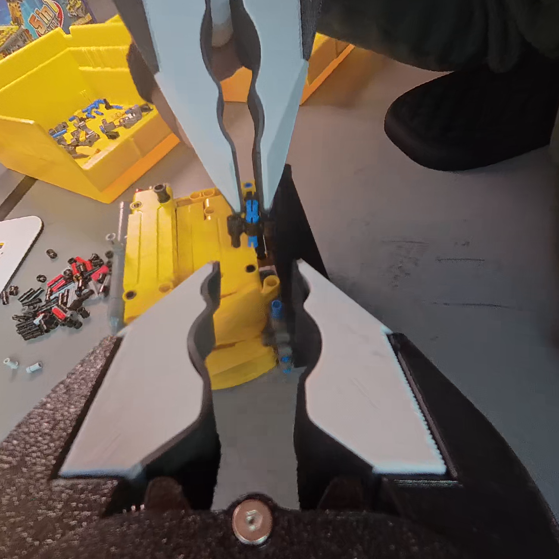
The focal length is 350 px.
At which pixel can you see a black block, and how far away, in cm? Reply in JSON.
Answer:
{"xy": [296, 227], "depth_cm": 18.9}

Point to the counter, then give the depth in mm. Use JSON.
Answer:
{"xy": [430, 268], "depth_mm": 246}

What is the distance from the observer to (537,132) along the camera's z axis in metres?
0.290

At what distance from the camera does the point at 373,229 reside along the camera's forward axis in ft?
0.916

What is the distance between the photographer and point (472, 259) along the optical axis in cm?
24.3

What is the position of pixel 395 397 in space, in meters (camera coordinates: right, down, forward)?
(0.025, 0.027, 0.077)

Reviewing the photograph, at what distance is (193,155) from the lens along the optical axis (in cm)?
41.2

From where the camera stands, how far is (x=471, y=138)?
294 mm

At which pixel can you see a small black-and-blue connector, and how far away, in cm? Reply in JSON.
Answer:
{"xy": [252, 221], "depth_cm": 15.7}

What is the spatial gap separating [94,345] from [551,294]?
31.4 cm

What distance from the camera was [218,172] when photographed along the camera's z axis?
15.5cm

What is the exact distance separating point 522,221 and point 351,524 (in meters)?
0.269

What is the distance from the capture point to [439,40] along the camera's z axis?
0.294 meters

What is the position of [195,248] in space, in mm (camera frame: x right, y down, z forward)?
(-44, -15, 177)

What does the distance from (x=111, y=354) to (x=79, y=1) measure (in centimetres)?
74.1

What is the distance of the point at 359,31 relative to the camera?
0.279m
